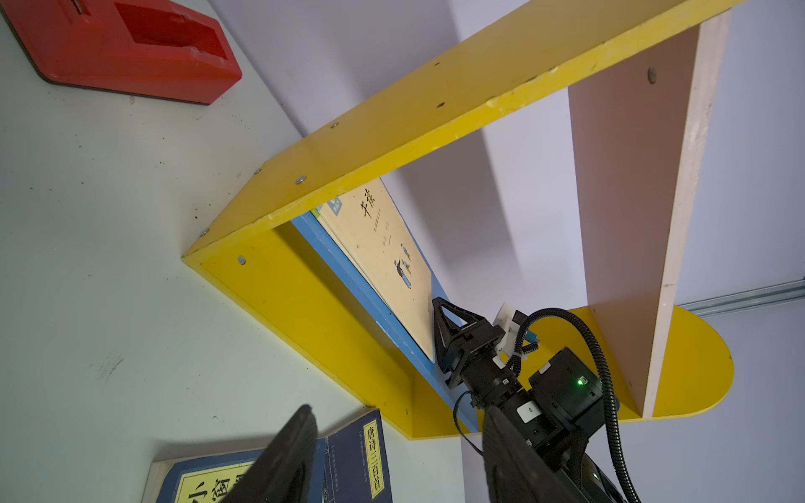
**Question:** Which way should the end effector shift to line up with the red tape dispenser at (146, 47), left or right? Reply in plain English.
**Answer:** In this image, the red tape dispenser at (146, 47) sits on the gripper's left.

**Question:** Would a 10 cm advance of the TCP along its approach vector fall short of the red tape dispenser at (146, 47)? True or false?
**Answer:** true

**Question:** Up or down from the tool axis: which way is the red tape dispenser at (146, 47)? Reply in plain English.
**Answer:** In the gripper's frame, the vertical direction toward the red tape dispenser at (146, 47) is up.

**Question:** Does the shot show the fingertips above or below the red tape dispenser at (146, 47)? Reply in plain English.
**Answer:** The fingertips appear below the red tape dispenser at (146, 47) in the shot.

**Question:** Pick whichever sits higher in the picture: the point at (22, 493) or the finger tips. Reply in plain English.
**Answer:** The finger tips are higher in the picture.

